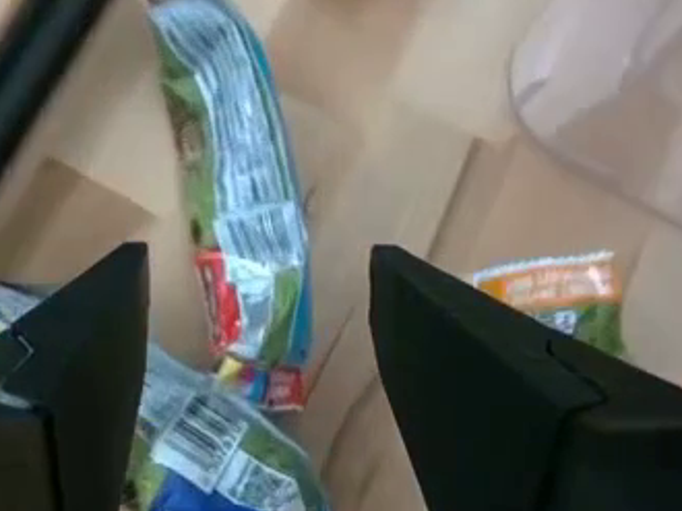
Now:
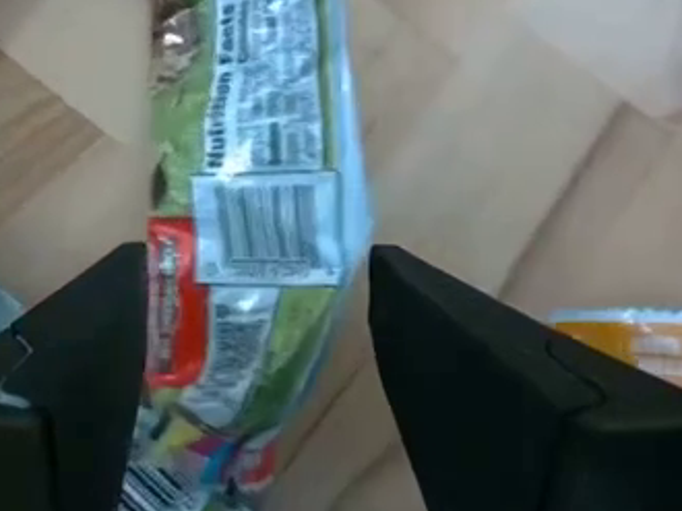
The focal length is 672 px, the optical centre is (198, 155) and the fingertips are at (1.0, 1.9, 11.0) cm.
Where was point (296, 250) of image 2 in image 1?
[278, 249]
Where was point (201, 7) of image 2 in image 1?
[201, 121]
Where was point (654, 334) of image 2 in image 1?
[518, 277]
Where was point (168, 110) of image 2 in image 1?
[193, 185]
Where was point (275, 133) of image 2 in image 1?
[254, 182]
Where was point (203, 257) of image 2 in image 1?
[229, 266]
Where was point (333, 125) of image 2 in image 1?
[286, 170]
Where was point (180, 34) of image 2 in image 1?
[192, 139]
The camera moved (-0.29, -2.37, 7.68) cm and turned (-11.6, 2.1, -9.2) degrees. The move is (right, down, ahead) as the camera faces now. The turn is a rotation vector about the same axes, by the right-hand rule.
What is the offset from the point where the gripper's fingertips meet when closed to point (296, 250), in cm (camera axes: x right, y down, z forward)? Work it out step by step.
In image 1: (278, 249)
Lens distortion: small
Corrected for the turn = (278, 249) rotated by (11.6, -2.1, 9.2) degrees = (248, 122)
Disparity in y = 122 − 250 = -128 px
Pixels from centre = 122 − 155 = -33 px
Depth = (focal length × move down − pixels from centre × move ahead) / disparity = (672 × (-2.37) − (-33) × 7.68) / (-128) = (-1592.64 − (-253.44)) / (-128) = -1339.2 / (-128) = 10.5 cm
Right of the camera = (x − centre x) × depth / focal length = (296 − 198) × 10.5 / 672 = 1.5 cm
Down from the camera = (y − centre y) × depth / focal length = (250 − 155) × 10.5 / 672 = 1.5 cm
From the fingertips = (right, down, depth) − fingertips = (1.5, 1.5, 10.5) − (1.0, 1.9, 11.0) = (0.5, -0.4, -0.5) cm
Would the fingertips close on that exact spot? yes
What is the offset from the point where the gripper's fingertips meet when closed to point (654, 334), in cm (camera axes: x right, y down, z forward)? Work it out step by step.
In image 1: (518, 277)
Lens distortion: small
Corrected for the turn = (518, 277) rotated by (11.6, -2.1, 9.2) degrees = (470, 185)
Disparity in x = 470 − 654 = -184 px
Pixels from centre = 470 − 198 = 272 px
Depth = (focal length × move right − pixels from centre × move ahead) / disparity = (672 × (-0.29) − 272 × 7.68) / (-184) = (-194.88 − 2088.96) / (-184) = -2283.84 / (-184) = 12.4 cm
Right of the camera = (x − centre x) × depth / focal length = (654 − 198) × 12.4 / 672 = 8.4 cm
Down from the camera = (y − centre y) × depth / focal length = (334 − 155) × 12.4 / 672 = 3.3 cm
From the fingertips = (right, down, depth) − fingertips = (8.4, 3.3, 12.4) − (1.0, 1.9, 11.0) = (7.4, 1.4, 1.4) cm
Would the fingertips close on that exact spot? no
